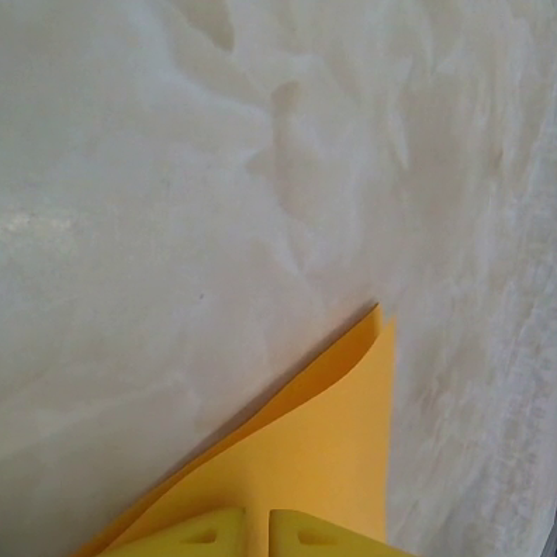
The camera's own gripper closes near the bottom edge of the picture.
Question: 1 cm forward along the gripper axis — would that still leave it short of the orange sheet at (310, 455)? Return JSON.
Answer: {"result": true}

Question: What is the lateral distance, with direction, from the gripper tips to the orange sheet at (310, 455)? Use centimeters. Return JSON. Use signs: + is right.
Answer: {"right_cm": 1.1}

